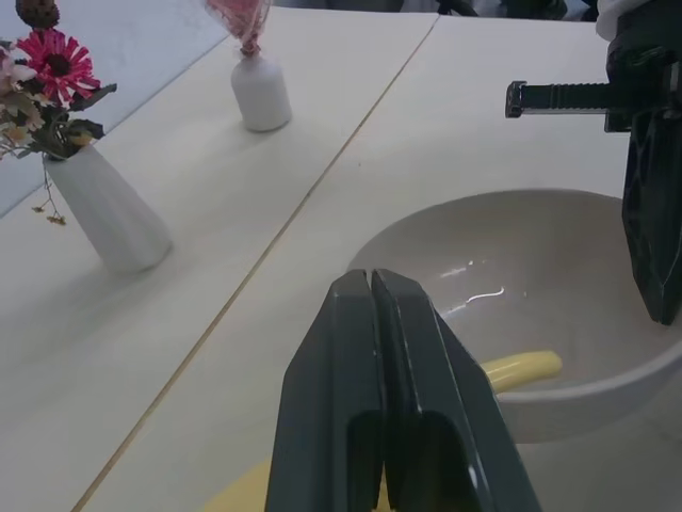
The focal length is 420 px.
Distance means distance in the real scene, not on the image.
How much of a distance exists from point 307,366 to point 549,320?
180 millimetres

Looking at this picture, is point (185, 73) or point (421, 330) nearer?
point (421, 330)

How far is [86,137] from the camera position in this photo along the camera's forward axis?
32.5 centimetres

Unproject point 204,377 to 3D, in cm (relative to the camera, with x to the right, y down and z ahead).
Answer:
(-10.5, 9.3, 32.3)

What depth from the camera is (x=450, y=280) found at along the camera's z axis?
0.733ft

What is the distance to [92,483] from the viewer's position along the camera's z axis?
0.930ft

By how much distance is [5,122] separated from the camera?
28.6cm

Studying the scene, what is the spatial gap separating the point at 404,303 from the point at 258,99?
0.476 metres

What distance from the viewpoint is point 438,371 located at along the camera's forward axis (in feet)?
0.201

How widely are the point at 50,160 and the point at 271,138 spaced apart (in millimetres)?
255

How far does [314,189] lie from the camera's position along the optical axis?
44.8cm

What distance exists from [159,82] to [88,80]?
430mm

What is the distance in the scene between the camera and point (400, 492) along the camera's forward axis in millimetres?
63

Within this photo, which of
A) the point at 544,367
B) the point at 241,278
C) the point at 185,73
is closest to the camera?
the point at 544,367

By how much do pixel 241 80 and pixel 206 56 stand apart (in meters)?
0.326

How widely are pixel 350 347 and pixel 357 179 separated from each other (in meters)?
0.396

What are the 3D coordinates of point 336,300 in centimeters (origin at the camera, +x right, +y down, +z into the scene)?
(-0.1, 0.8, 7.5)

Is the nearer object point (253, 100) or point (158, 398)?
point (158, 398)

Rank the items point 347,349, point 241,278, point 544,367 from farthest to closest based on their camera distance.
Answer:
point 241,278, point 544,367, point 347,349

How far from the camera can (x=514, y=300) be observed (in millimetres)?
220

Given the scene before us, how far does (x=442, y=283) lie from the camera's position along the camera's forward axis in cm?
22.2

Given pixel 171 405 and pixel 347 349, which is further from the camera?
pixel 171 405

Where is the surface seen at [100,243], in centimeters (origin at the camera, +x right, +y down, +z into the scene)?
(-21.5, -1.3, 37.4)
